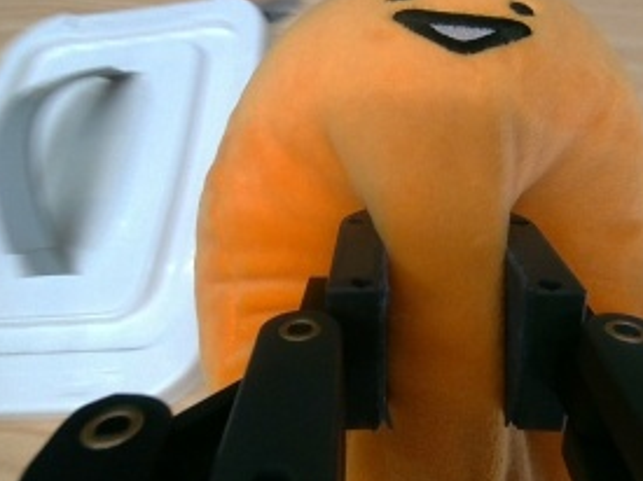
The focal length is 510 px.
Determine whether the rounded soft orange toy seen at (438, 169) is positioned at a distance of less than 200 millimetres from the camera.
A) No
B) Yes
B
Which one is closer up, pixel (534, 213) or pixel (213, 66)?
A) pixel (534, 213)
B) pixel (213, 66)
A
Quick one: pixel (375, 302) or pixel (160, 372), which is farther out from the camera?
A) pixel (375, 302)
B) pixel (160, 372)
B
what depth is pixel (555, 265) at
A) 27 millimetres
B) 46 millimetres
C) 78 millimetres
C
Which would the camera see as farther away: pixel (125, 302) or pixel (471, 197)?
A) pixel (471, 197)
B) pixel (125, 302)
B
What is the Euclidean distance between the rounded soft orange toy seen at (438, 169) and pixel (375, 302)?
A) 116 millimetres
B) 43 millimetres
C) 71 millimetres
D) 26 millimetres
D
